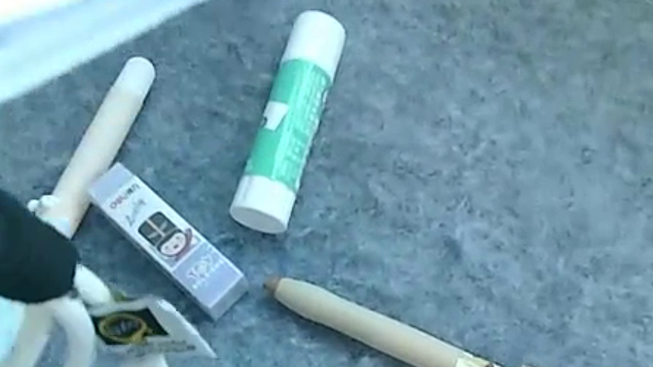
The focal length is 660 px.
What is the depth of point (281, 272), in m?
0.227
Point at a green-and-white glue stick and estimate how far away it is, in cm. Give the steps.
Pixel: (289, 118)
Endpoints: (254, 230), (326, 14)
Size in pixels = √((326 − 254)² + (230 − 14)²) = 228 px
Real size ≈ 8.5 cm
Depth = focal length × real size ÷ size in pixels = 660 × 8.5 ÷ 228 = 24.6 cm
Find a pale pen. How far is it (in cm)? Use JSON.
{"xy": [91, 154], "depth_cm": 22.9}
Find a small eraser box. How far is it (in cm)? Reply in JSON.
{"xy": [169, 238], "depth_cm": 21.5}
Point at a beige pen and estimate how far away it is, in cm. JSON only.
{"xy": [442, 350], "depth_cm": 21.1}
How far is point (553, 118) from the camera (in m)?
0.252
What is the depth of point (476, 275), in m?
0.229
